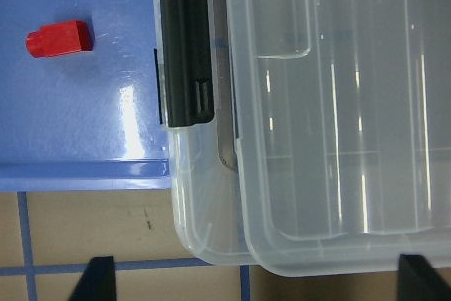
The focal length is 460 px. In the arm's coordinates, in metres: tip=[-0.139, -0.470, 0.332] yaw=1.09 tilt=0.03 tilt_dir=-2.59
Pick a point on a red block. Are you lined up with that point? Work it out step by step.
Red block: pixel (67, 37)
Spot straight below the gripper: (242, 119)
Offset right in the image ≈ -0.173 m
Offset up in the image ≈ 0.088 m
Image right, in the arm's axes = (cos(yaw), sin(yaw)) = (cos(1.09), sin(1.09)) = (0.462, 0.887)
Image up, in the arm's axes = (-sin(yaw), cos(yaw)) = (-0.887, 0.462)
Move = offset right × image right + offset up × image up = -0.173 × (0.462, 0.887) + 0.088 × (-0.887, 0.462) = (-0.158, -0.113) m
Goal = tip + move = (-0.139, -0.470) + (-0.158, -0.113) = (-0.297, -0.583) m
Length of the move = √((-0.158)² + (-0.113)²) = 0.194 m
Lined up (within 0.02 m)? 0.194 ≥ 0.02, so no
